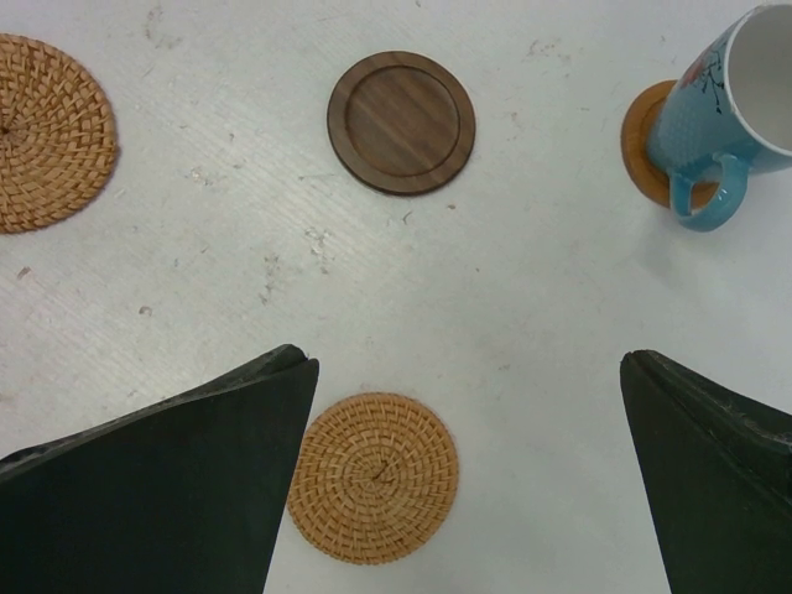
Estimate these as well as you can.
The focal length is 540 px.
From the camera's view, to sweep the light blue cup away from the gripper, do you sweep to the right?
a: no b: yes
Answer: b
Because of the orange coaster located at [649, 178], which side of the frame is the safe lane, right or left?
a: right b: left
Answer: b
